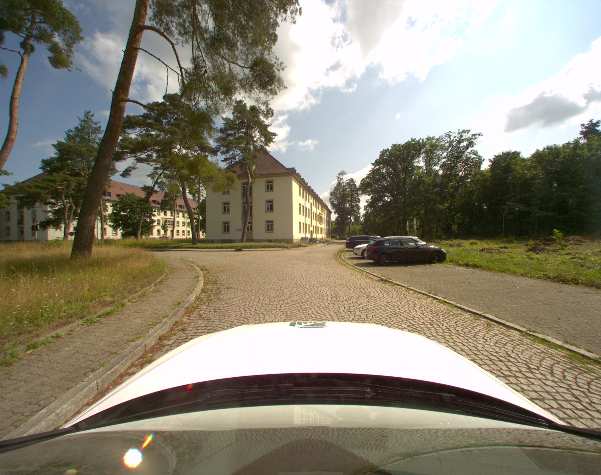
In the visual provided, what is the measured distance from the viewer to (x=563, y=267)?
26.0ft

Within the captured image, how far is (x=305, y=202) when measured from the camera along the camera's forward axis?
4771cm

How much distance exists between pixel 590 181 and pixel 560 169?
604 cm

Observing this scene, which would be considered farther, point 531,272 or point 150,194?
point 150,194

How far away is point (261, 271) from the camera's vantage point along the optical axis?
9.77 meters

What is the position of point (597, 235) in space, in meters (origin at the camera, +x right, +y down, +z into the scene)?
(38.53, -0.06, 29.54)

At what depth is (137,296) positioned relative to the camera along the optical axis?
548cm

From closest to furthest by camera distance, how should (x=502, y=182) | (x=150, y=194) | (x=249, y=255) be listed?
(x=249, y=255), (x=150, y=194), (x=502, y=182)

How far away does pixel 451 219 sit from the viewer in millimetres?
51827

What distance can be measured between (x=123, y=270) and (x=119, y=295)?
300 centimetres

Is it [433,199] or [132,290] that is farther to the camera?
[433,199]

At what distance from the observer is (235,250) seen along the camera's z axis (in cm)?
2518

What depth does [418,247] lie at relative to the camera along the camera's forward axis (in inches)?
464

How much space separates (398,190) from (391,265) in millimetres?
51237

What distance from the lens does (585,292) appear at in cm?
583

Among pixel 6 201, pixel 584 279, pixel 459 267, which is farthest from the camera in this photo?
pixel 6 201

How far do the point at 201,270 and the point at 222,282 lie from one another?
3.40 m

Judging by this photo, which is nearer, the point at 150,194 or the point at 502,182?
the point at 150,194

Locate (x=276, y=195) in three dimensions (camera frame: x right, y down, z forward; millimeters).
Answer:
(-4970, -6995, 38873)

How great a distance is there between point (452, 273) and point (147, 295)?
10447 mm

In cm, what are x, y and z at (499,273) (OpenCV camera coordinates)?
(747, 140, 862)

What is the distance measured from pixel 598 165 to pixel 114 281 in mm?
56982

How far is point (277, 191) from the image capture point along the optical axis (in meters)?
38.8
